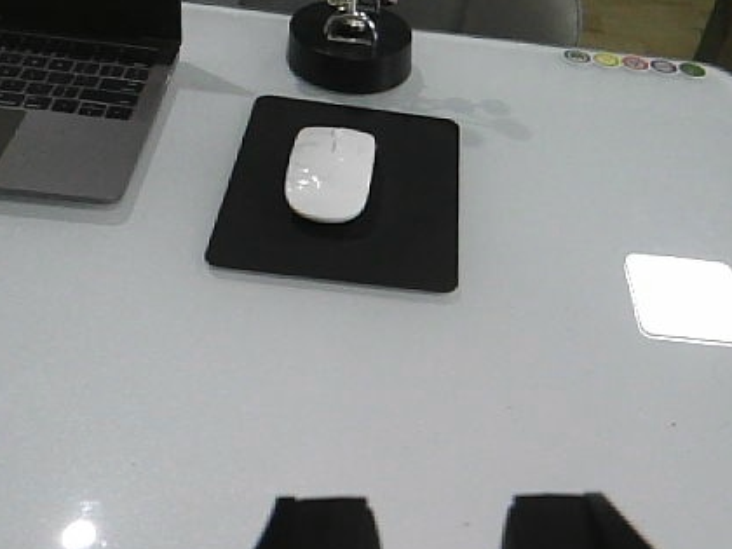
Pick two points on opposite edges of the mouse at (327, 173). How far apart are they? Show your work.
Actual size ≈ 5.9 cm
Edges: (286, 167), (370, 181)
Apparent size = √((370 - 286)² + (181 - 167)²) = 85 px
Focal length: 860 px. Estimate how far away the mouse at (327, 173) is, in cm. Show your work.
Distance = focal length × actual size / apparent size = 860 × 5.9 / 85 = 59.7 cm
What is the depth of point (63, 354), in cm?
48.0
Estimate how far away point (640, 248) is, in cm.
61.6
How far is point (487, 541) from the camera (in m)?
0.431
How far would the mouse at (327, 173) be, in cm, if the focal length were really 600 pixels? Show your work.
Distance = focal length × actual size / apparent size = 600 × 5.9 / 85 = 41.6 cm
